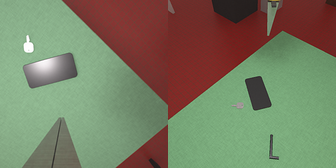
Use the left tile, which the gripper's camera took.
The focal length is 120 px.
Q: Forward distance along the gripper's pointing direction, fingertips to the phone? Use cm. Return JSON.
A: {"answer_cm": 24.0}
Q: In gripper-forward terms, how far away is the key near (28, 45) from the tips? Use cm. Return JSON.
A: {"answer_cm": 24.9}
Q: left or right for the phone
Return JSON.
A: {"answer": "left"}
